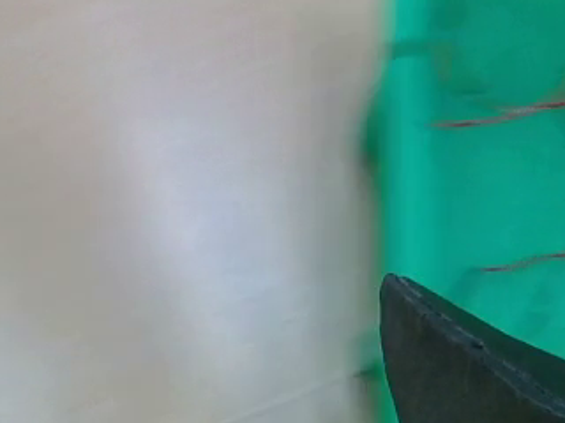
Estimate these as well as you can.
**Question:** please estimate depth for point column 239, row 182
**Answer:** The camera is 11.4 inches from point column 239, row 182.

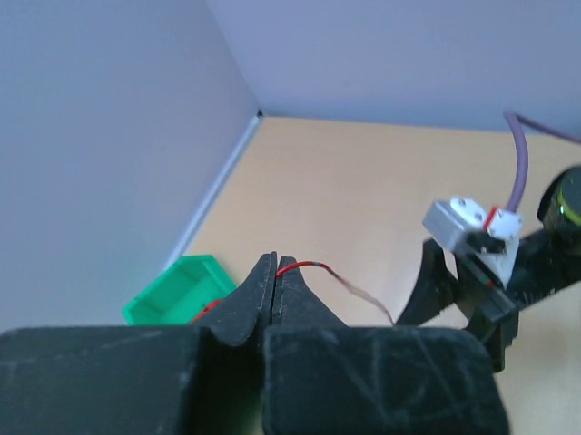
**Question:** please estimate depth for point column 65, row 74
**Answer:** The camera is 20.0 inches from point column 65, row 74.

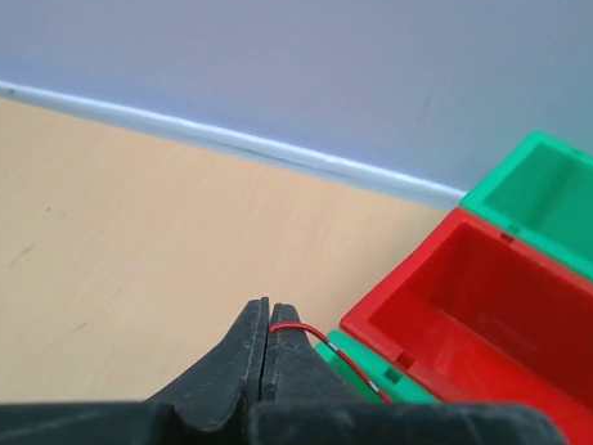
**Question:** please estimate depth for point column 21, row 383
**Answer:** The camera is 10.9 inches from point column 21, row 383.

